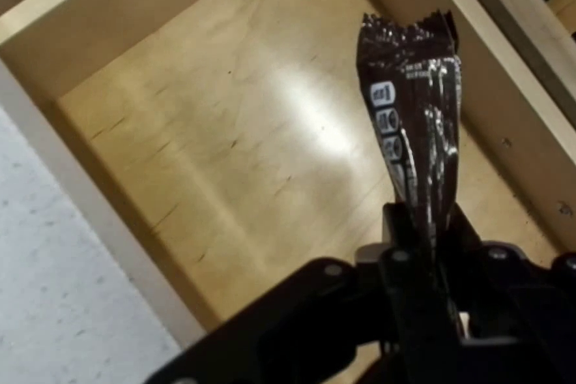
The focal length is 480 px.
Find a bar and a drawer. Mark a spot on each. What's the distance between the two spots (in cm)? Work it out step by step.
Bar: at (426, 103), depth ~ 14.5 cm
Drawer: at (207, 103), depth ~ 35.6 cm
Gap across the image ~ 12.9 cm
Depth gap = 35.6 - 14.5 = 21.1 cm
Total distance = sqrt(gap across the image**2 + depth gap**2) = sqrt(12.9**2 + 21.1**2) = 24.7 cm
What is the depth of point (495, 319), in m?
0.112
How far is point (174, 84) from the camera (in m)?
0.356
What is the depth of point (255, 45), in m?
0.360
